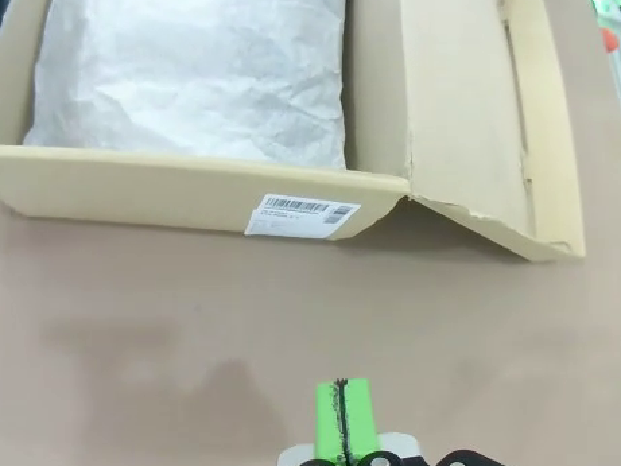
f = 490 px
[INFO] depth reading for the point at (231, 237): 32.7 cm.
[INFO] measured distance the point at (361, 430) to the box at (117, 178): 15.9 cm.
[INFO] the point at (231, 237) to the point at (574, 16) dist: 47.9 cm.
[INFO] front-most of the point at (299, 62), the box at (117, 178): The box at (117, 178).
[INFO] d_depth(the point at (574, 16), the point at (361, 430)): 36.5 cm.
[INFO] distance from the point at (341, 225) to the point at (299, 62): 10.0 cm.
